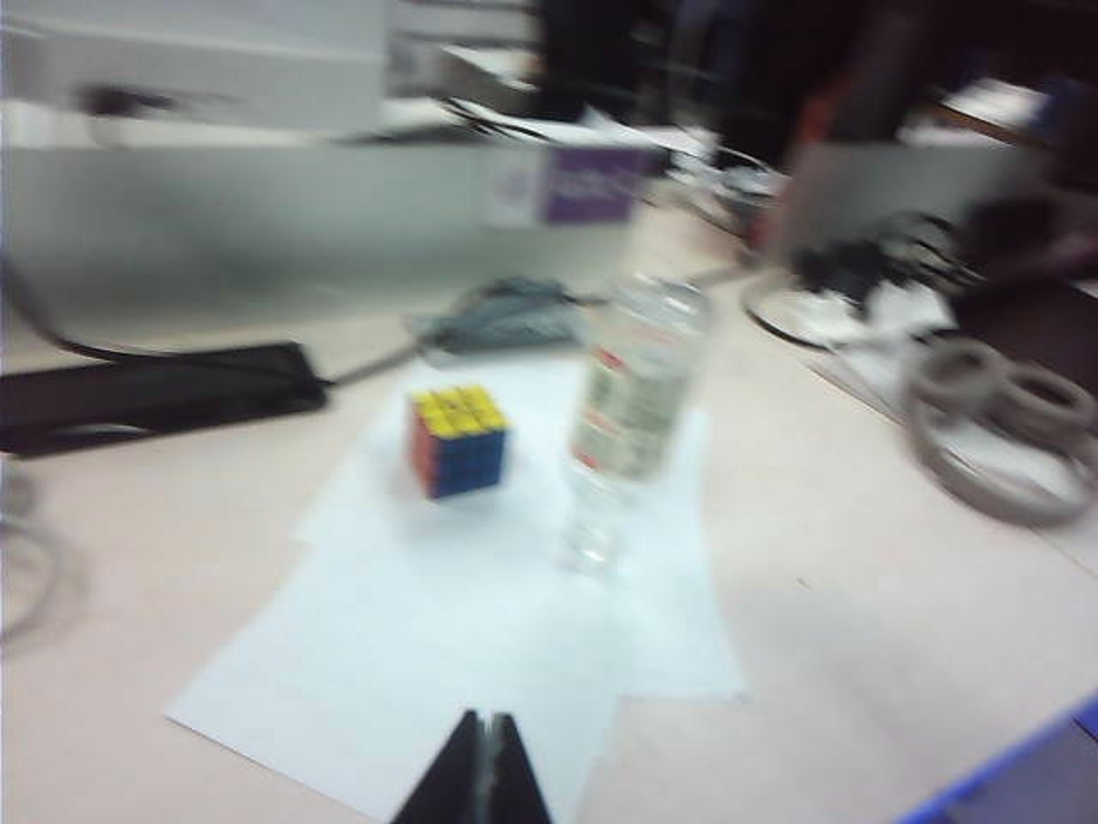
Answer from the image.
Tell me the distance from the viewpoint to the bottle. Use millimeters. No need to be exact.
421 mm
Can I get the width of the bottle, in millimeters? No need to be exact.
54 mm
